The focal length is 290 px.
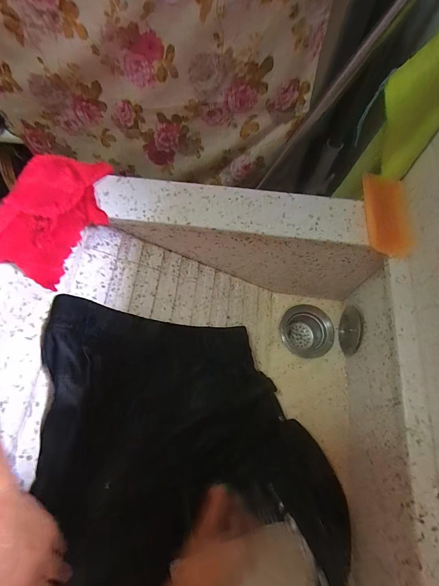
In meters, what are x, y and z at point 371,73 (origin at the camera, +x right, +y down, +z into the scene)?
(0.231, -0.333, 0.433)

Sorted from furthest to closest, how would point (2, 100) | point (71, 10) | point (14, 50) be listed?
1. point (2, 100)
2. point (14, 50)
3. point (71, 10)

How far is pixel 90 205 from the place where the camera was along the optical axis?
402 millimetres

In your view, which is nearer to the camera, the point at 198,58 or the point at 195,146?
the point at 198,58

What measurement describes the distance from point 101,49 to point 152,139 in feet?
0.477

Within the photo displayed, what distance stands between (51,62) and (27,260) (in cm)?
28.6

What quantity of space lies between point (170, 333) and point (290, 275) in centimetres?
23.9

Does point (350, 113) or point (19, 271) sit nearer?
point (19, 271)

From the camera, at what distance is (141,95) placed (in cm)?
43.0

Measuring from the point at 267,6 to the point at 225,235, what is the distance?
270 millimetres

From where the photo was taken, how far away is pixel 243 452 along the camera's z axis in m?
0.451

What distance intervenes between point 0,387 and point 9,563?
163 mm

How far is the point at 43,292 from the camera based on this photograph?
36.8cm

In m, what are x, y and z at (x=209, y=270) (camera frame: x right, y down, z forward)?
(-0.019, -0.041, 0.527)

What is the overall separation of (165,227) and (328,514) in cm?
50.5

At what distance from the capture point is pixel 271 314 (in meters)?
0.573

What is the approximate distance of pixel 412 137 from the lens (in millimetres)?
362

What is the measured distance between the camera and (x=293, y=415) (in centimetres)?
50.4

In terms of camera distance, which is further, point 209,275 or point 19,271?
point 209,275

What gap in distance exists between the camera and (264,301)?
1.885ft

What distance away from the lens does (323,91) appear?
405 mm

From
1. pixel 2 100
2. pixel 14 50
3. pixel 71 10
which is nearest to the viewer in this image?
pixel 71 10

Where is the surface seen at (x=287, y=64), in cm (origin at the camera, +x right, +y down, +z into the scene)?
(9.3, -31.1, 38.9)
